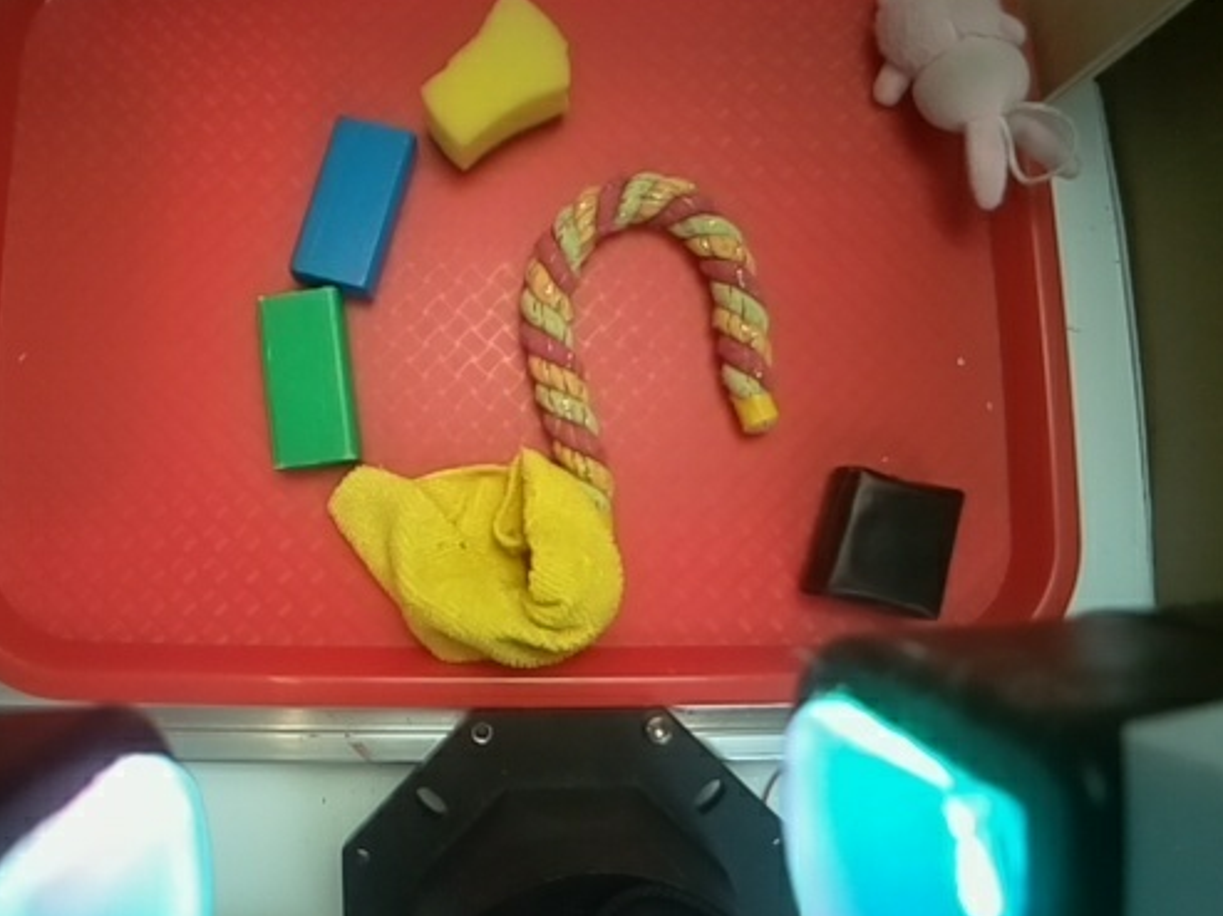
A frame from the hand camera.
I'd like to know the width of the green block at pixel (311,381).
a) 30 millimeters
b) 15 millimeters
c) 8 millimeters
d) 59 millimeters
a
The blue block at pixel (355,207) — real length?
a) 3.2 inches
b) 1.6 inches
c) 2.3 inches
c
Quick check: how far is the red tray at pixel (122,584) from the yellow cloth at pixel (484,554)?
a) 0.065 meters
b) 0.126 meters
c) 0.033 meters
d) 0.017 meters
b
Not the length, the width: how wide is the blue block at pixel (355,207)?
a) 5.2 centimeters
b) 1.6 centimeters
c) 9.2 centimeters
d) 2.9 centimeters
d
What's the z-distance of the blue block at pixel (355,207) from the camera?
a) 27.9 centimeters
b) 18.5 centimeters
a
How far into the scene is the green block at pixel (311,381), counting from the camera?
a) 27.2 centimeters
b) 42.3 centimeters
a
